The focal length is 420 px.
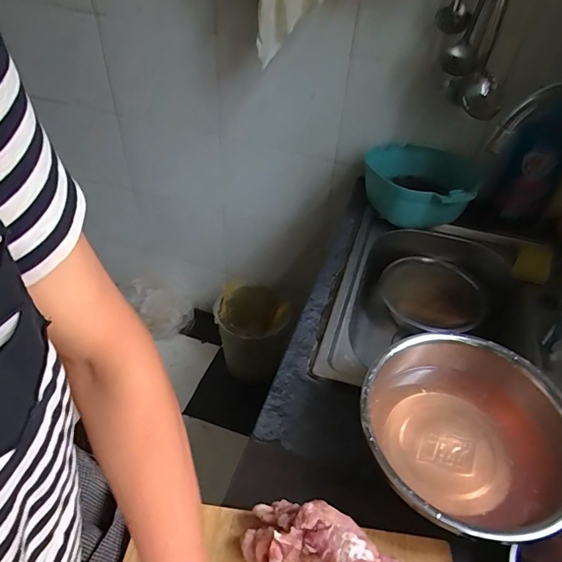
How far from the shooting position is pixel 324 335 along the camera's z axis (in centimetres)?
69.9

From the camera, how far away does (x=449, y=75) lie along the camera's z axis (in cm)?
82.3

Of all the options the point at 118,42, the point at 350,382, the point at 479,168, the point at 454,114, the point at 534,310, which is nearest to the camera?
the point at 350,382

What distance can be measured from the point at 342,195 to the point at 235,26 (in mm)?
447

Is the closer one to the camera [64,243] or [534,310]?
[64,243]

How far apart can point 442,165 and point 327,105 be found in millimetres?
300

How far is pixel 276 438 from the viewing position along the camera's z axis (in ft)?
1.84

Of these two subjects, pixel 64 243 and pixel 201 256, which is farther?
pixel 201 256

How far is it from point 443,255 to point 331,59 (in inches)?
19.10

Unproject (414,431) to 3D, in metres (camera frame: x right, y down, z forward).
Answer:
(0.177, 0.200, 0.541)

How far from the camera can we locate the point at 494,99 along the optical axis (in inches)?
32.03

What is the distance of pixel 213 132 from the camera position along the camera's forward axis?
120.3 centimetres

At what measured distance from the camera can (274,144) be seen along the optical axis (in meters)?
1.15

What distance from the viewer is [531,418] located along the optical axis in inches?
19.81

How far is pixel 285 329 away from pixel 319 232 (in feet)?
1.06

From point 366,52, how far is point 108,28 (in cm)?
67.1

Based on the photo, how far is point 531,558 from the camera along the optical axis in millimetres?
437

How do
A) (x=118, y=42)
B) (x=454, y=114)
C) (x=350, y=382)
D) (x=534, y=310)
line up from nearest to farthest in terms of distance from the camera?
(x=350, y=382)
(x=534, y=310)
(x=454, y=114)
(x=118, y=42)

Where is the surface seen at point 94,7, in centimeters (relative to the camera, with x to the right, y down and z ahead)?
(-45.9, -67.0, 107.7)

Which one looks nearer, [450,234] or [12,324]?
[12,324]

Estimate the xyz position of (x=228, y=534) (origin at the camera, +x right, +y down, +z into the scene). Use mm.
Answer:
(-58, 283, 453)

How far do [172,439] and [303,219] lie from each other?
1018mm

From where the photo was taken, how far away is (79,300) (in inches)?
10.53
